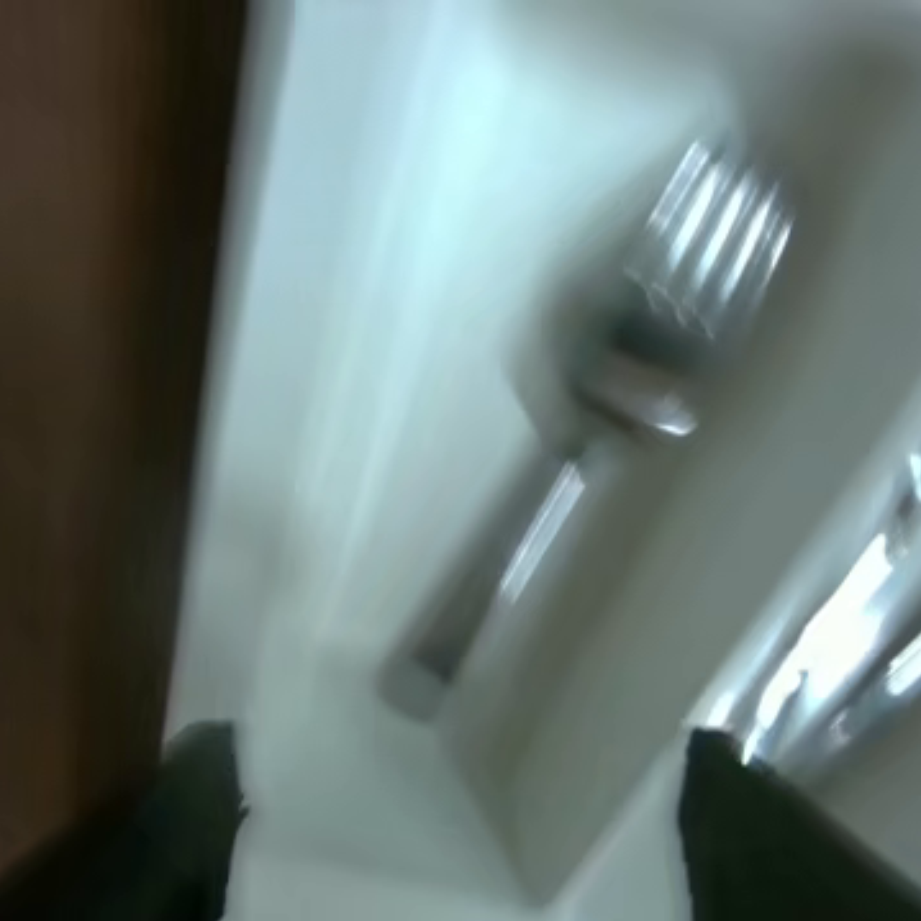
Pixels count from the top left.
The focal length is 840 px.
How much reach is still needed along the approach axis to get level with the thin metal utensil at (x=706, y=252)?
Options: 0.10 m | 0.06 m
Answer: 0.10 m
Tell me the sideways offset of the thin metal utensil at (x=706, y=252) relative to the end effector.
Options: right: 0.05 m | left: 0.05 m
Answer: right: 0.05 m
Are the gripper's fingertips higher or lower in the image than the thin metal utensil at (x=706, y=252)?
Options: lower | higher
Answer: lower
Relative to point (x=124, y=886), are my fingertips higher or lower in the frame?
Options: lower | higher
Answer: higher
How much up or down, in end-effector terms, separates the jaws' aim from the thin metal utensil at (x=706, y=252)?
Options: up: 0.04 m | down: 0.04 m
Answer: up: 0.04 m
